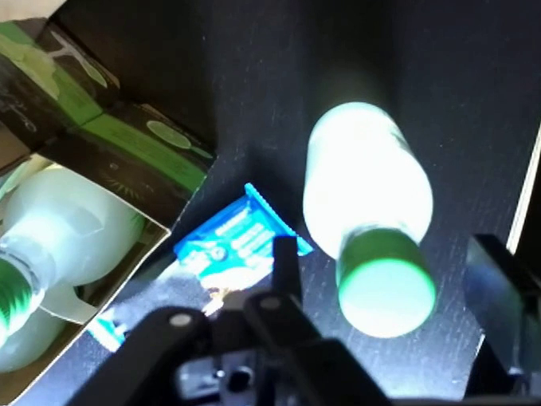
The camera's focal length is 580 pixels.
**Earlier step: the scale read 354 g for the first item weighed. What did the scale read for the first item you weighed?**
354 g

**Pixel [331, 116] — depth? Answer in a sentence.**
I'd estimate 29.4 cm.

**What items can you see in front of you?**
Green-capped bottles, an open box, blue packets

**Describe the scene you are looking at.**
A pale bottle with a green cap lies on a dark surface under bright light, next to a small blue packet. On the left, an open cardboard box with green markings holds more bottle-like containers. Your dark gripper shows along the bottom and right edges.

**How far away from the viewer does the bottle at pixel [365, 181] sit? Tell me briefly.**
Maybe 20.9 cm.

